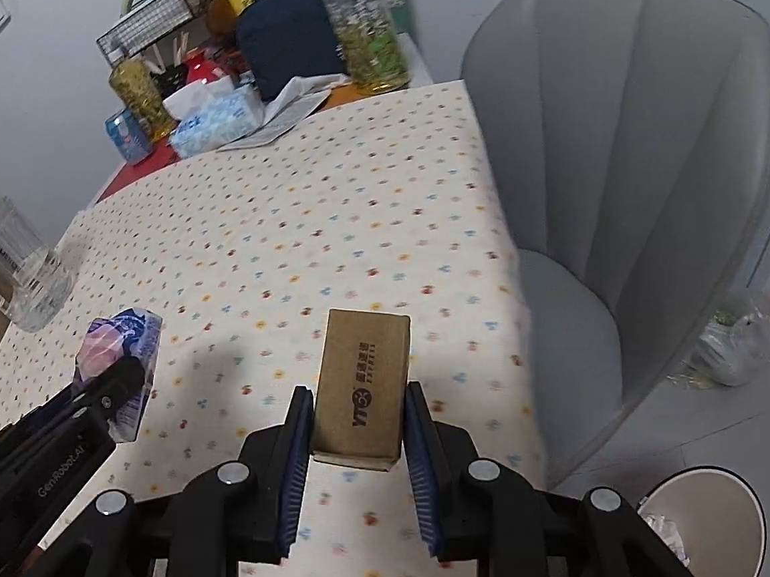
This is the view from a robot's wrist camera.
> Jaw opening for the small brown cardboard box @ (366, 348), in millimeters? Digits only.
24
